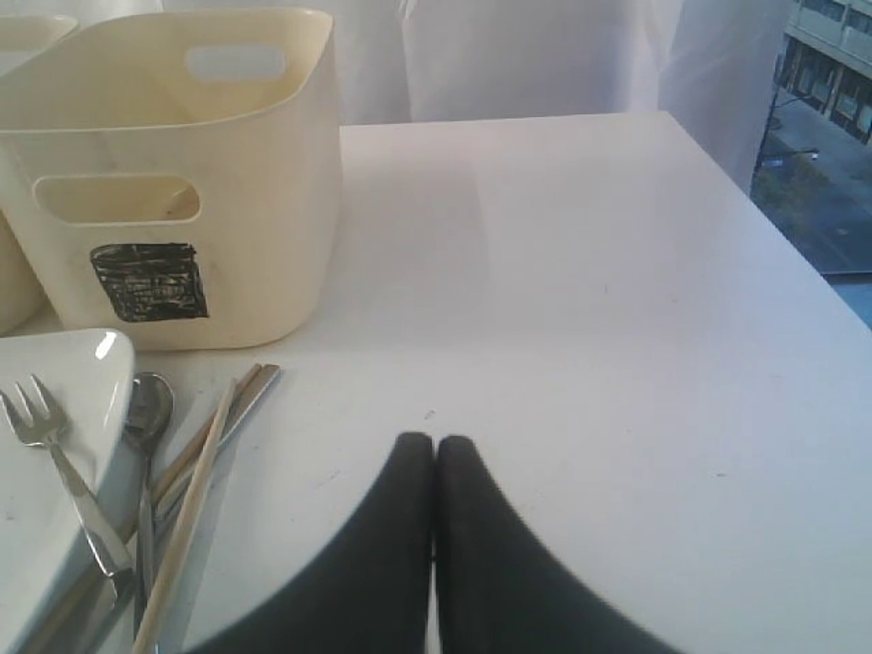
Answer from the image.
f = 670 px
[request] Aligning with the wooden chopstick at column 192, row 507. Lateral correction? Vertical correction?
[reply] 4.0 inches to the left, 4.5 inches down.
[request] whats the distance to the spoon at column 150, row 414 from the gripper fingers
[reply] Roughly 10.4 inches.
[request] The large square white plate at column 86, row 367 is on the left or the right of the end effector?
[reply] Left.
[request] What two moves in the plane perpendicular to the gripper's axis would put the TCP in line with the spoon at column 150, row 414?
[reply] 5.5 inches to the left, 4.0 inches down.
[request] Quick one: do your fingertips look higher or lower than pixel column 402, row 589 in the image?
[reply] Higher.
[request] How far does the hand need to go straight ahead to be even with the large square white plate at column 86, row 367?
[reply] Roughly 8.6 inches.
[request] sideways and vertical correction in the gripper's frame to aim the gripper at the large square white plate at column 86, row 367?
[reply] 7.0 inches to the left, 3.3 inches down.
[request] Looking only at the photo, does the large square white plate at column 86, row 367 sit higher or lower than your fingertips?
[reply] Higher.
